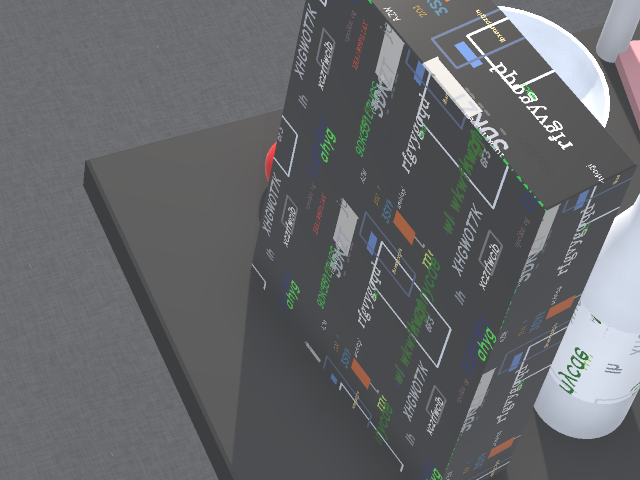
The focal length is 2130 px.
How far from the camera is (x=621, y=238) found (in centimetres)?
112.5

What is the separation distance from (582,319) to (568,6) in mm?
1254

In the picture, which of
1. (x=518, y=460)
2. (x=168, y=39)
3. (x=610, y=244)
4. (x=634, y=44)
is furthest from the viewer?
(x=168, y=39)

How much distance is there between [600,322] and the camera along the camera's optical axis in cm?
115.8

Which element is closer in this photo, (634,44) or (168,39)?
(634,44)

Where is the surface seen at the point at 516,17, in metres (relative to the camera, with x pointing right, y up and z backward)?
(0.126, 0.143, -1.366)

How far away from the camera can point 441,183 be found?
3.423 feet

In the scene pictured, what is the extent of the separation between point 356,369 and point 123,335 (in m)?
0.858

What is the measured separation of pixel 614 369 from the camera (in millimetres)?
1186

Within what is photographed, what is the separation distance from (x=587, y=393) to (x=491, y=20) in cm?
27.0

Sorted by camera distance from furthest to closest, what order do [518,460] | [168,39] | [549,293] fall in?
1. [168,39]
2. [518,460]
3. [549,293]

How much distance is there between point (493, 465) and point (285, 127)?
22.8 centimetres

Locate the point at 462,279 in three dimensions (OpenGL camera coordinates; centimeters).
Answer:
(7.1, -2.0, -106.5)

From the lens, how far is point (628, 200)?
135.8 centimetres

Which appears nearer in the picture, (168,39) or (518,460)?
(518,460)

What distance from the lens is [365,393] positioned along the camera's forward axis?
121.5 centimetres

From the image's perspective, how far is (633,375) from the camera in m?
1.197

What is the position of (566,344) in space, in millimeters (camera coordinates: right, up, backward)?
(138, -59, -1195)

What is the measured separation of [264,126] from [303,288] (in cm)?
15.9

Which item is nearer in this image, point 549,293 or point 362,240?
point 549,293

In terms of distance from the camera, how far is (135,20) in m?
2.276

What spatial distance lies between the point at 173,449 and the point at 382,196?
36.24 inches

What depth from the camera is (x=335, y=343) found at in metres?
1.222
